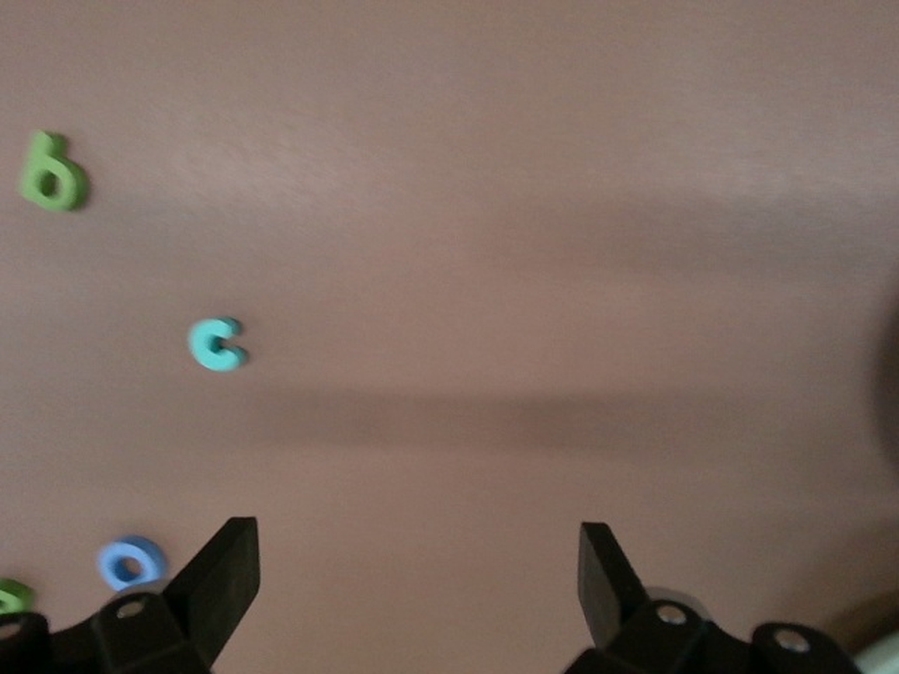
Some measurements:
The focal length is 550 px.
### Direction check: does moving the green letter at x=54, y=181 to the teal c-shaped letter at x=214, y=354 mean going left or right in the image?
right

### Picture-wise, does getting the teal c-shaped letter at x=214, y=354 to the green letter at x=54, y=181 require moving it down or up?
up

